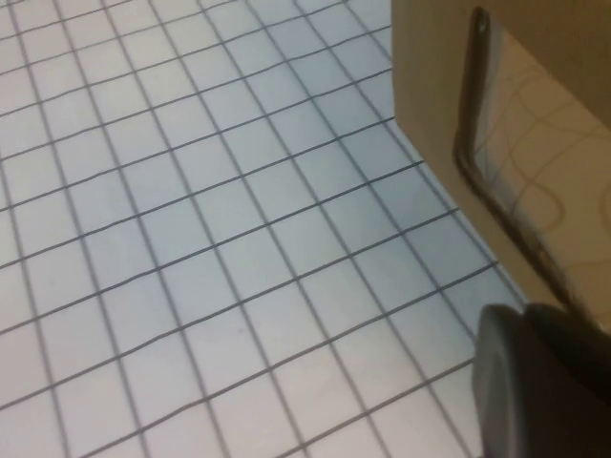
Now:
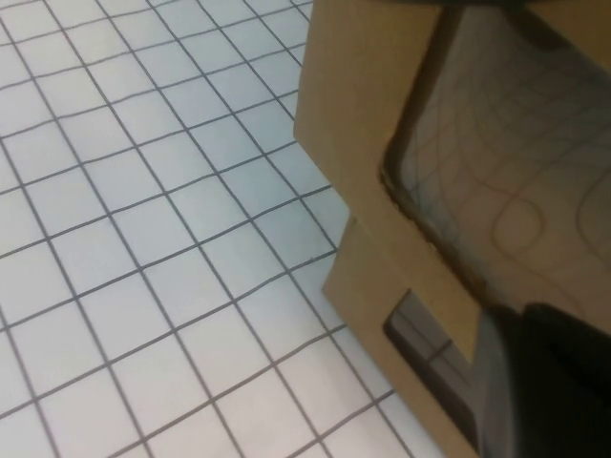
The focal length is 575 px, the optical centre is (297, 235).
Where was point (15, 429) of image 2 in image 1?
[277, 300]
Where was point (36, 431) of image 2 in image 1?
[294, 303]
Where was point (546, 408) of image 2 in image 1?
on the gripper
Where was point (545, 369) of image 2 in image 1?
on the gripper
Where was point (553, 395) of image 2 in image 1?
on the gripper
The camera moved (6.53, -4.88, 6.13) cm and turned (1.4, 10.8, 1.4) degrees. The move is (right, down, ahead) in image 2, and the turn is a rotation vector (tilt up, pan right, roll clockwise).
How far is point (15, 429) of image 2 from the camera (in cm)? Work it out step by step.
Match in image 1: (277, 300)
Lens distortion: small
Without the rotation = (277, 300) rotated by (-1.4, -10.8, -1.4) degrees = (168, 318)
Disparity in x = 168 - 15 = 153 px
Pixels from centre = 168 - 297 = -129 px
Depth = (focal length × move right - pixels from centre × move ahead) / disparity = (575 × 6.53 - (-129) × 6.13) / 153 = (3754.75 - (-790.77)) / 153 = 4545.52 / 153 = 29.7 cm
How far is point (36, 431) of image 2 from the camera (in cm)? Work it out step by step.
Match in image 1: (294, 303)
Lens distortion: small
Without the rotation = (294, 303) rotated by (-1.4, -10.8, -1.4) degrees = (186, 320)
Disparity in x = 186 - 36 = 150 px
Pixels from centre = 186 - 297 = -111 px
Depth = (focal length × move right - pixels from centre × move ahead) / disparity = (575 × 6.53 - (-111) × 6.13) / 150 = (3754.75 - (-680.43)) / 150 = 4435.18 / 150 = 29.6 cm
